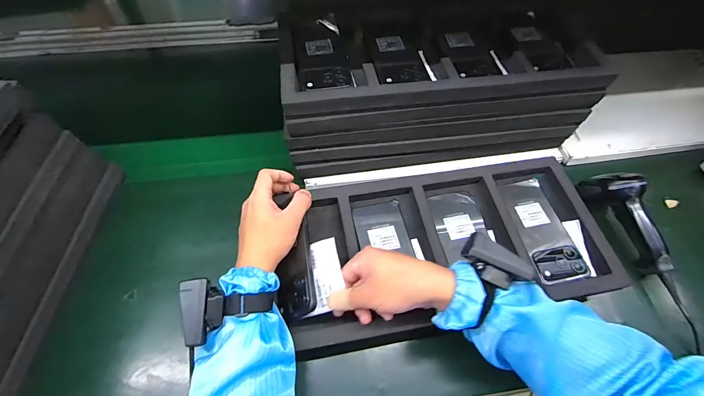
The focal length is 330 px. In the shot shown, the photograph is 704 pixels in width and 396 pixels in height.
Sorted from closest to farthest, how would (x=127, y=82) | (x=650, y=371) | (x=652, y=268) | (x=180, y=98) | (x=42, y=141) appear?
(x=650, y=371), (x=42, y=141), (x=652, y=268), (x=127, y=82), (x=180, y=98)

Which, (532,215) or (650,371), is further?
(532,215)

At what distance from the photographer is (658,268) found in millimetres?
459

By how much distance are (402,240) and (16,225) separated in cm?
47.6

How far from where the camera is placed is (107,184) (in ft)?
1.710

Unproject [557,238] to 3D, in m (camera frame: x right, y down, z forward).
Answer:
(0.291, 0.057, 0.462)

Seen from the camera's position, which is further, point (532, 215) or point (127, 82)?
point (127, 82)

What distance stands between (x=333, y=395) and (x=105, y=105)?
648 millimetres

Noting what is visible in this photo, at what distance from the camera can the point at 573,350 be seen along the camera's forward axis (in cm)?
31.6

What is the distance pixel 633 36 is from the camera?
82.5 cm

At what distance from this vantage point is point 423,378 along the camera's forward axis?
1.494 feet

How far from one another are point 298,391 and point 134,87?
0.634 m

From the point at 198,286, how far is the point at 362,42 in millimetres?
423

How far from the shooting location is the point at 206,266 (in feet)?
1.625

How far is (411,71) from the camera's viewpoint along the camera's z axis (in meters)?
0.477

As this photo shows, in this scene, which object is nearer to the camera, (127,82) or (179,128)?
(127,82)

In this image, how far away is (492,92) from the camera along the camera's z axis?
473mm

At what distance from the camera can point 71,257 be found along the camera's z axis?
1.519ft

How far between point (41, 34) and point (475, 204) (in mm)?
1040

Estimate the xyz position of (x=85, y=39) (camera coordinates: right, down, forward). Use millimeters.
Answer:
(-607, -360, 743)

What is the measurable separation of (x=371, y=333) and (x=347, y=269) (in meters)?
0.077

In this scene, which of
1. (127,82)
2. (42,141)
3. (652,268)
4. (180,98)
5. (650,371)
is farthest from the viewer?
(180,98)

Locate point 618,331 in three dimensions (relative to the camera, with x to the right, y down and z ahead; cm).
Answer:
(27.0, 13.5, 33.0)
